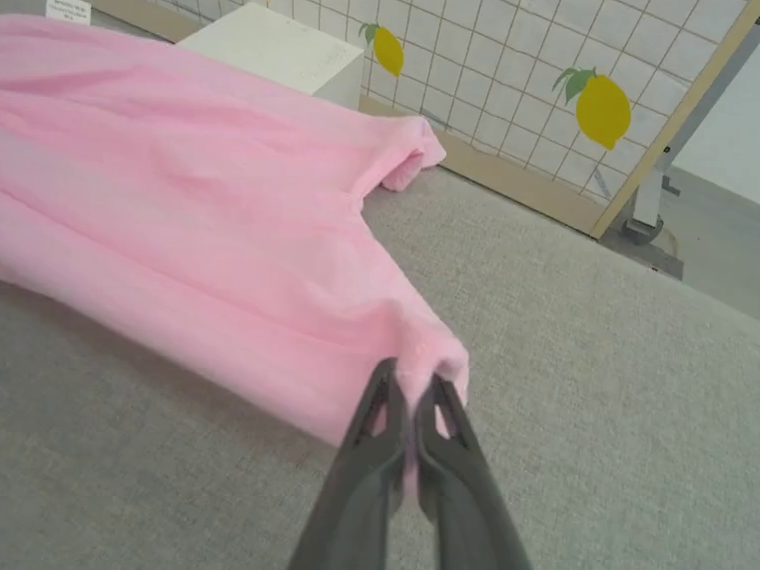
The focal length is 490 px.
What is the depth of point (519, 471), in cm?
20.3
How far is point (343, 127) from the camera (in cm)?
28.5
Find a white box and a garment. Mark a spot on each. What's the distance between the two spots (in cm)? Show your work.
White box: at (275, 48), depth ≈ 74.9 cm
Garment: at (131, 190), depth ≈ 21.0 cm
Difference across the image ≈ 37.3 cm
Depth difference = 74.9 - 21.0 = 53.9 cm
Straight-line distance = sqrt(difference across the image^2 + depth difference^2) = sqrt(37.3^2 + 53.9^2) = 65.5 cm
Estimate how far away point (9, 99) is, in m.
0.24
